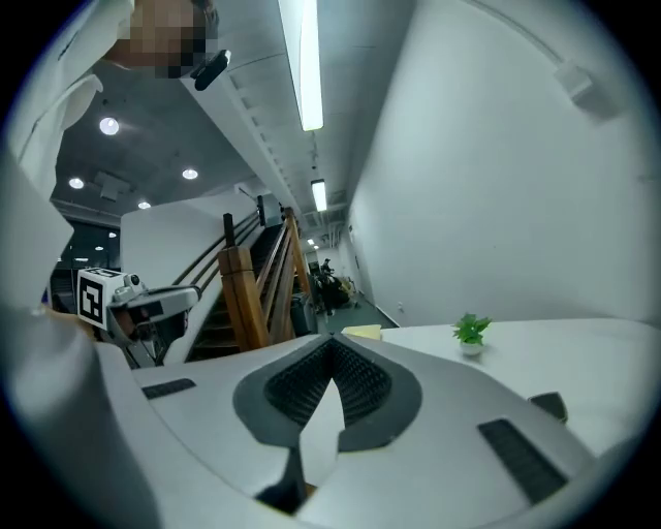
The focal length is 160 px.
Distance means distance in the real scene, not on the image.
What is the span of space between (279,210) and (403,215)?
636.6cm

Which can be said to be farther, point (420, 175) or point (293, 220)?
point (293, 220)

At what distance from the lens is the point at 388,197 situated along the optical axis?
4.628 ft

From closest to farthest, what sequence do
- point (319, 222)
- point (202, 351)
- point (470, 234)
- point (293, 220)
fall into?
point (470, 234)
point (202, 351)
point (293, 220)
point (319, 222)

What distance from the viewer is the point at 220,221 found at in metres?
2.80

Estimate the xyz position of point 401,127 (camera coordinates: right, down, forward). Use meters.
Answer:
(0.459, -0.914, 0.845)

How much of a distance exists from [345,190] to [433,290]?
2.85 m

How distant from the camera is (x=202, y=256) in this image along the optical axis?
2.09 meters

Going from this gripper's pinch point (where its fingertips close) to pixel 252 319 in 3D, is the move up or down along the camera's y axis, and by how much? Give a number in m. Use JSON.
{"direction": "down", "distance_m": 0.311}

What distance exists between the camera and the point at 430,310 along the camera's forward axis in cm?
111.3

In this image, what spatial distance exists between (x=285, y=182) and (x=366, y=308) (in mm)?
2885

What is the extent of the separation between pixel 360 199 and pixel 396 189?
117.5 cm

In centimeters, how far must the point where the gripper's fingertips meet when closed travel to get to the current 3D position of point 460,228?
88.9

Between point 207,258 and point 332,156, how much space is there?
8.548 feet

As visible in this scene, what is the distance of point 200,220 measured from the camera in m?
2.20

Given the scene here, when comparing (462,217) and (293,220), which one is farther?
(293,220)

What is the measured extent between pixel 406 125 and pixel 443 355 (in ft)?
4.07

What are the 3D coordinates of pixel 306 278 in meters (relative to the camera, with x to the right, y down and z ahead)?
(-0.550, 0.374, 2.896)

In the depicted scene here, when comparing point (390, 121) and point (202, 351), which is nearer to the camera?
point (390, 121)

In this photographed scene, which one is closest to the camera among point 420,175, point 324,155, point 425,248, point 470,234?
point 470,234

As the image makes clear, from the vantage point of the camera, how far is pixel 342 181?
286.3cm

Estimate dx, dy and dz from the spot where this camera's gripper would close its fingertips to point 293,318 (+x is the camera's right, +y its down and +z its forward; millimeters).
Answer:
(-584, 804, 1989)

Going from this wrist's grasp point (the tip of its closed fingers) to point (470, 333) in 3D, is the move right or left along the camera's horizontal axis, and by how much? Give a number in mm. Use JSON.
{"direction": "right", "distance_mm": 342}

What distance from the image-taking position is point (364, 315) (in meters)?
2.84

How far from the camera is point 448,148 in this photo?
56.5cm

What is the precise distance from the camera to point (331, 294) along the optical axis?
3455 millimetres

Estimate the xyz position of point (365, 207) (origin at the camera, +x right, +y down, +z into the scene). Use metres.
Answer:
(0.448, -0.775, 2.248)
